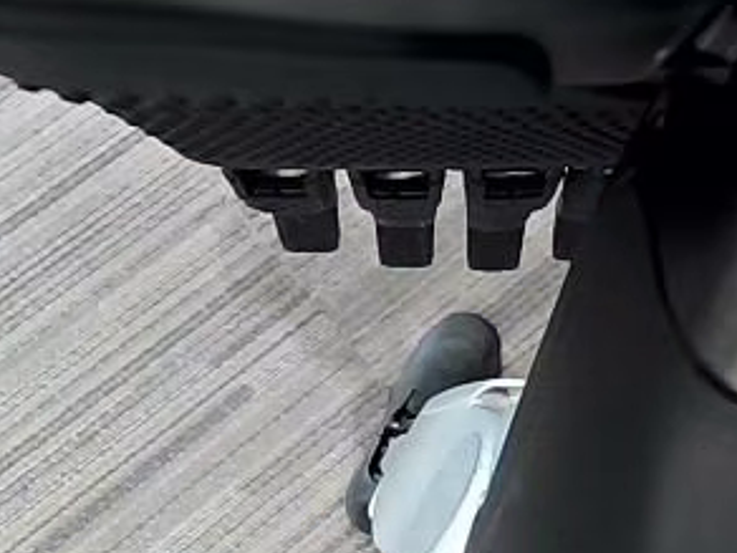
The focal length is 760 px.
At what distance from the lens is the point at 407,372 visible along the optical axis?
0.565 m

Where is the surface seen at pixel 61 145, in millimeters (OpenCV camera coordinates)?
(-225, -96, 606)

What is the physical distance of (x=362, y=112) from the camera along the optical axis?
0.219ft

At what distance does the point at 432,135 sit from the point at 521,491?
34 mm

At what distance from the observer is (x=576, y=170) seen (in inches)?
3.66

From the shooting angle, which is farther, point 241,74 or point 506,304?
point 506,304

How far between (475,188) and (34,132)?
22.28 inches

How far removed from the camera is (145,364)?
0.582 metres

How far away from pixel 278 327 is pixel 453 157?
51.1cm

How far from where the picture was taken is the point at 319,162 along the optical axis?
88 millimetres

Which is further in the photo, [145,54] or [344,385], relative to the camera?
[344,385]

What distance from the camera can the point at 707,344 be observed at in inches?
2.00

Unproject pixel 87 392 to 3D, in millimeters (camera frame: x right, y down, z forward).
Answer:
(-203, 85, 582)

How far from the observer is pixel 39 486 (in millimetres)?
576

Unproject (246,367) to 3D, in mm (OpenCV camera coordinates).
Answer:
(-90, 68, 579)

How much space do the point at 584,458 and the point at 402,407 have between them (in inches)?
19.82

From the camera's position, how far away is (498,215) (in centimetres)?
12.4

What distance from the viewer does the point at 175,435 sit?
0.575 m

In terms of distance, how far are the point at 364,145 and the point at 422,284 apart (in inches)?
19.98

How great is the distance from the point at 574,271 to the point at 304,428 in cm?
51.9

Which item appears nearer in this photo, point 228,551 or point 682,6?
point 682,6
